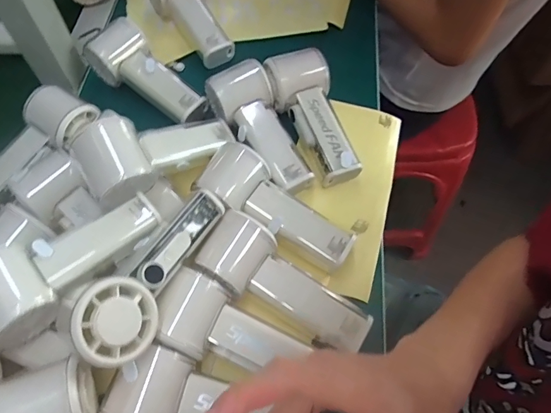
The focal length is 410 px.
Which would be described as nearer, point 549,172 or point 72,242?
point 72,242

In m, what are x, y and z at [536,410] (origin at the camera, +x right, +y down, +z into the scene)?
(0.183, 0.144, 0.305)

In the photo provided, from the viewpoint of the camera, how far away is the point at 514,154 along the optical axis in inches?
51.84

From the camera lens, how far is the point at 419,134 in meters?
0.769

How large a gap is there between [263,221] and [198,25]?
0.896 feet

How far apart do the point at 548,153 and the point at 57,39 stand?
135.0cm

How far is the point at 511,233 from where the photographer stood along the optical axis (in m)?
1.294

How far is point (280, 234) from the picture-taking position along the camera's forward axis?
1.212ft

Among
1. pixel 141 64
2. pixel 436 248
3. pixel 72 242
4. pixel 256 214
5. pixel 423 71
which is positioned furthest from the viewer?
pixel 436 248

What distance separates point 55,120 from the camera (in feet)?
1.301

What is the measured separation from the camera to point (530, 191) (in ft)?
4.582

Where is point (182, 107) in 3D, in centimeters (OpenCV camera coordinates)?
(-9.9, -10.5, 43.1)

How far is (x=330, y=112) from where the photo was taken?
1.411ft

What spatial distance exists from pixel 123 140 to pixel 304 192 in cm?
18.3

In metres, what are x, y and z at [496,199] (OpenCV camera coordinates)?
(0.739, -0.022, 1.445)

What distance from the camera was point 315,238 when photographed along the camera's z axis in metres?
0.366

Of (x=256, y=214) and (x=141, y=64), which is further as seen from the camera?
(x=141, y=64)

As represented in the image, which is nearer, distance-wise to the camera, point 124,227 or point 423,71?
point 124,227

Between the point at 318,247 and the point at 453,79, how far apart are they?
1.396ft

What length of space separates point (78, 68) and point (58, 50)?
35mm

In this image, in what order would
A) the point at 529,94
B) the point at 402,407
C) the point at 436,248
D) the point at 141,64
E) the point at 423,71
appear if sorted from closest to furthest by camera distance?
the point at 402,407 → the point at 141,64 → the point at 423,71 → the point at 529,94 → the point at 436,248

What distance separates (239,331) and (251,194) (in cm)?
12.3

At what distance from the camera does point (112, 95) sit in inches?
18.58
